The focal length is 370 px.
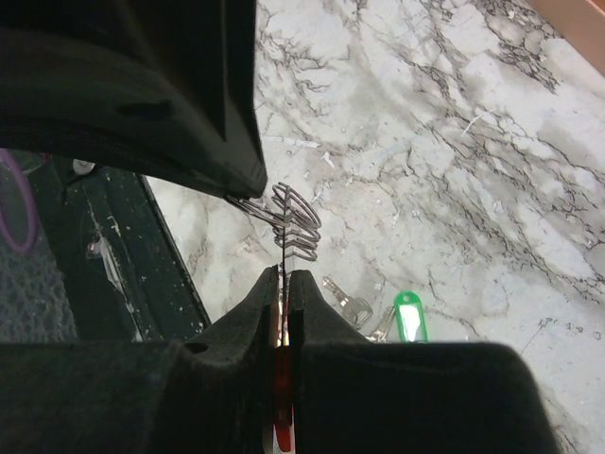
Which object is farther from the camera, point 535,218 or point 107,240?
point 107,240

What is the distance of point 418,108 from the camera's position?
1.153 ft

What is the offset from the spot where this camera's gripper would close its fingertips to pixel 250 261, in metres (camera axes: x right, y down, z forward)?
(-0.045, 0.013, 0.206)

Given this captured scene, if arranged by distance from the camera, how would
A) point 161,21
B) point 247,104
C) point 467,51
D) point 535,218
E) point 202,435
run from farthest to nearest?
point 467,51 → point 535,218 → point 247,104 → point 161,21 → point 202,435

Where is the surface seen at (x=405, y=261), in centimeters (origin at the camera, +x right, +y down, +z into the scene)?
(8.8, 2.8, 32.3)

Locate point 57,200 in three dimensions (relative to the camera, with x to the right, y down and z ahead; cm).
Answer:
(-28.2, -3.2, 42.1)

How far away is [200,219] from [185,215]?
0.72 inches

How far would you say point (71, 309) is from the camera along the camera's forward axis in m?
0.385

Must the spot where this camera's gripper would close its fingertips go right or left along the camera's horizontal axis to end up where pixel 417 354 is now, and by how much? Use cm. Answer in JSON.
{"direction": "right", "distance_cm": 1.7}

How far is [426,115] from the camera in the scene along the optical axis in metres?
0.348

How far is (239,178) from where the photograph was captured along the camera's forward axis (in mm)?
110

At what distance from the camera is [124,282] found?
0.380 m

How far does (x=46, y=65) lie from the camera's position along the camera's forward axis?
0.151 feet

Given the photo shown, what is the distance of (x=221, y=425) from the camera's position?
4.8cm

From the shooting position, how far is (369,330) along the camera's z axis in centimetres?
31.7

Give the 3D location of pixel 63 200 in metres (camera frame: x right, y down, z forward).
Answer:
(-0.273, -0.032, 0.419)

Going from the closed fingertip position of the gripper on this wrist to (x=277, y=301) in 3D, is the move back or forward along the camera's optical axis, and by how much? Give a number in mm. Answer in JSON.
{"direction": "back", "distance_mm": 42}

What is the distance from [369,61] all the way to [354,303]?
240 millimetres

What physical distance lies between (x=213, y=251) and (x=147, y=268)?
0.241 feet

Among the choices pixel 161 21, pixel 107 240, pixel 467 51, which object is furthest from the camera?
pixel 107 240

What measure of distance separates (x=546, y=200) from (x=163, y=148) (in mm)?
326

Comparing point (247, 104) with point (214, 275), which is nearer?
point (247, 104)

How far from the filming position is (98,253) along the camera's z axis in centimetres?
39.3

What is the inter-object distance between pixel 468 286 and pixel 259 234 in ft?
0.628

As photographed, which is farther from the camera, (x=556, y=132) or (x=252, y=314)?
(x=556, y=132)

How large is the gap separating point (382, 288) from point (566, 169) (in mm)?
185

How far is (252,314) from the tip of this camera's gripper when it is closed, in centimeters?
5.5
